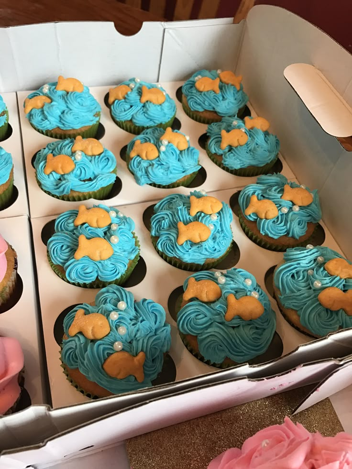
Input: how far away is the green cupcake liner at pixel (x=98, y=281) from the camera in this shot
Use centimeters.
Output: roughly 44.1 cm
Input: Would the cupcake with blue frosting at pixel (x=115, y=343) make it through a 20 cm-wide passage?
Output: yep
Input: What's the overall length of the orange fish-shaped cracker at pixel (x=125, y=365)? Use centimeters.
Output: roughly 2.4 cm
Input: In the actual world, the orange fish-shaped cracker at pixel (x=125, y=365) is how far from the green cupcake liner at pixel (x=98, y=281)? Use centimeters.
Output: roughly 7.2 cm
